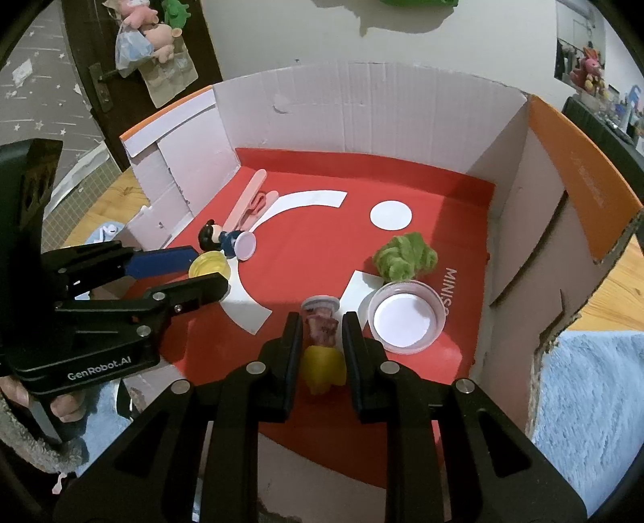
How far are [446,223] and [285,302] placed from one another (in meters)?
0.128

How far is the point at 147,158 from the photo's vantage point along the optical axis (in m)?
0.161

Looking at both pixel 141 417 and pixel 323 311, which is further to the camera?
pixel 323 311

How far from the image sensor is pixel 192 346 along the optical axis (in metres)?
0.140

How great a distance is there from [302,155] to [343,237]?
0.317 ft

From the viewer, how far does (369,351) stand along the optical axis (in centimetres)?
8.8

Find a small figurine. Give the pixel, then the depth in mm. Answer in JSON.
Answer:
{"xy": [322, 333], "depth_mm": 116}

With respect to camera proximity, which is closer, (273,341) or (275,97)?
(273,341)

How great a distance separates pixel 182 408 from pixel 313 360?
0.061 metres

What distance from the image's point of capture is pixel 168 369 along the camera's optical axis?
13.1cm

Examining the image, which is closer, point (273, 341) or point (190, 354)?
point (273, 341)

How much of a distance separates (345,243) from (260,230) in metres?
0.071

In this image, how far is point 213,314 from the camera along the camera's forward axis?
15.4 centimetres

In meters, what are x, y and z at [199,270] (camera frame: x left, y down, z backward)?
(0.085, 0.010, -0.158)

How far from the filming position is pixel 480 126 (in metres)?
0.125

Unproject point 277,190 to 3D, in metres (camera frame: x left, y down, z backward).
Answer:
(0.041, -0.062, -0.226)

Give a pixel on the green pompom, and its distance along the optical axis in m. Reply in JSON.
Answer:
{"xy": [404, 257], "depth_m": 0.131}

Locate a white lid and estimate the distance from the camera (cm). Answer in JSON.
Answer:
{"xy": [407, 318], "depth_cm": 12.7}

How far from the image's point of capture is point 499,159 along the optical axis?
0.131m

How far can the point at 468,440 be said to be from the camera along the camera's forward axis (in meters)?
0.042
